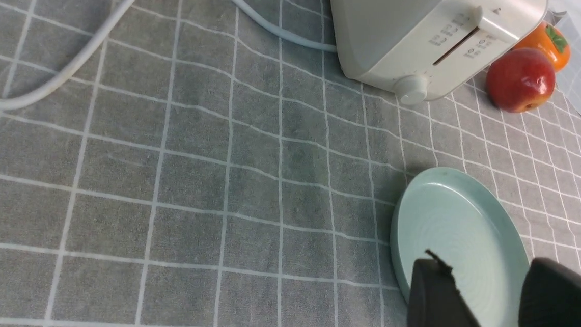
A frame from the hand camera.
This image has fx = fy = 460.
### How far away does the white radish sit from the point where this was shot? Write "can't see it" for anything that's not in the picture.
can't see it

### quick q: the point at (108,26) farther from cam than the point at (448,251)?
No

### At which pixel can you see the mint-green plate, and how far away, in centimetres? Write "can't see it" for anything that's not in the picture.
(457,225), 47.3 cm

